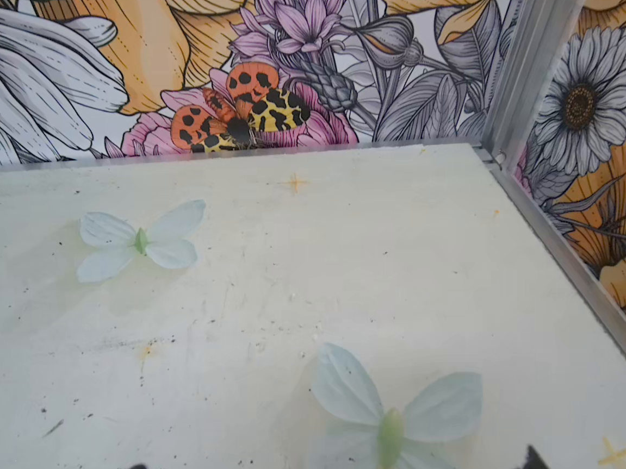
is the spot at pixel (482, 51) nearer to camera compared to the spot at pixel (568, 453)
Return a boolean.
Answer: false
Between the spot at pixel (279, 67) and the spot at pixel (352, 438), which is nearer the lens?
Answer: the spot at pixel (352, 438)
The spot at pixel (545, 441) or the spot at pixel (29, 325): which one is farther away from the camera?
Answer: the spot at pixel (29, 325)
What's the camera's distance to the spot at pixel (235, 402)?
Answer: about 0.208 meters
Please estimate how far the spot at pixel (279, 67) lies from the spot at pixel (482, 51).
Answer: about 0.218 meters
